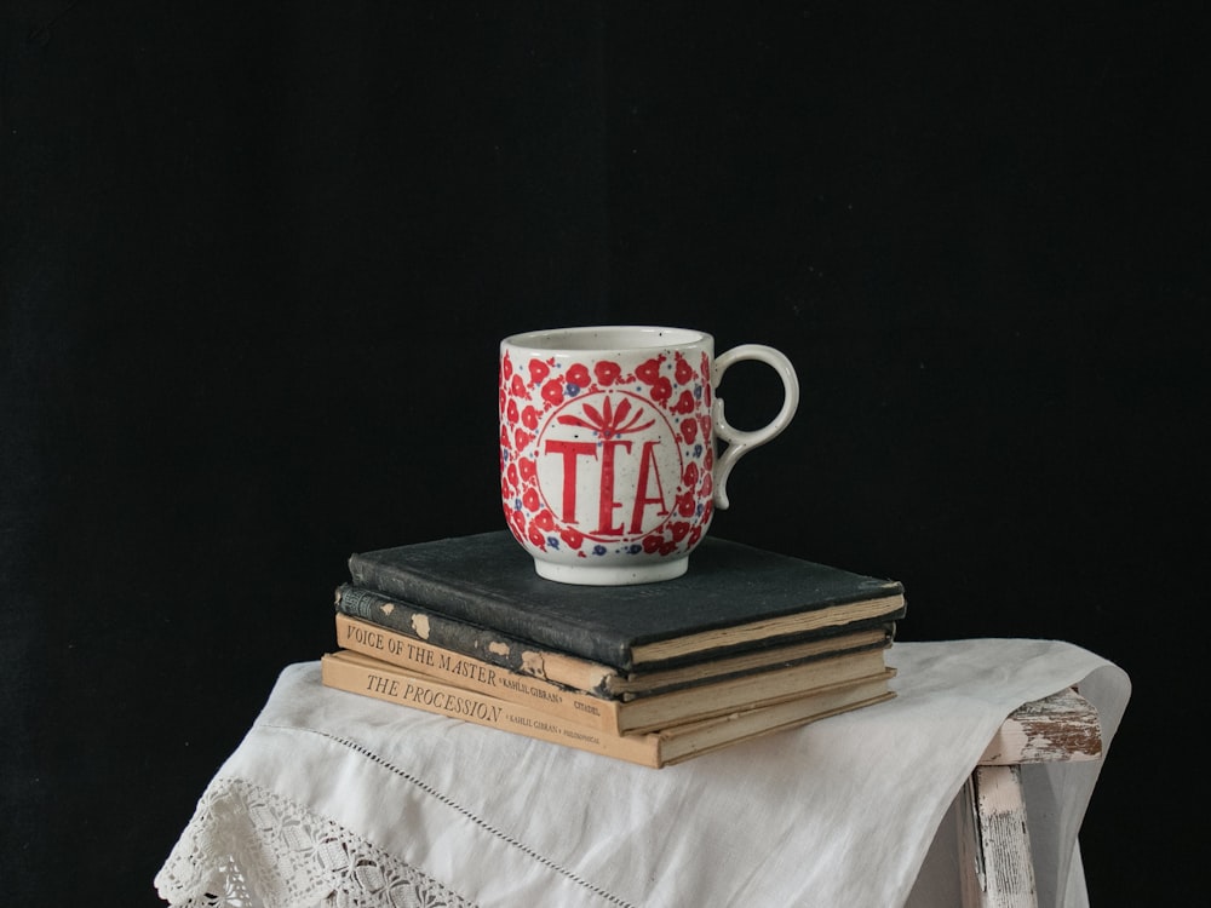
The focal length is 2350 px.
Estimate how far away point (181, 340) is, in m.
1.143
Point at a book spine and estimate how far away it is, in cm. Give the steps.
Position in the image: (480, 708)
Edges: (320, 662), (661, 762)
Size in pixels = √((661 - 320)² + (762 - 662)²) = 355 px
Real size ≈ 14.2 cm
Depth = focal length · real size / size in pixels = 2350 · 14.2 / 355 = 94.0 cm
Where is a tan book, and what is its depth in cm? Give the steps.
Position in the image: (586, 737)
Edges: (325, 684), (887, 699)
Size in pixels = √((887 - 325)² + (699 - 684)²) = 562 px
Real size ≈ 22.1 cm
Depth = focal length · real size / size in pixels = 2350 · 22.1 / 562 = 92.4 cm
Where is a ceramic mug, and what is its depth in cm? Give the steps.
Position in the image: (619, 447)
Edges: (527, 549), (713, 340)
Size in pixels = √((713 - 527)² + (549 - 340)²) = 280 px
Real size ≈ 11.1 cm
Depth = focal length · real size / size in pixels = 2350 · 11.1 / 280 = 93.2 cm
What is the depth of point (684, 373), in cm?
92.7
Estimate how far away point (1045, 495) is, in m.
1.197
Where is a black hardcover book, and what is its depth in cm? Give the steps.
Position in the image: (630, 613)
Edges: (354, 579), (901, 613)
Size in pixels = √((901 - 354)² + (613 - 579)²) = 548 px
Real size ≈ 21.6 cm
Depth = focal length · real size / size in pixels = 2350 · 21.6 / 548 = 92.6 cm
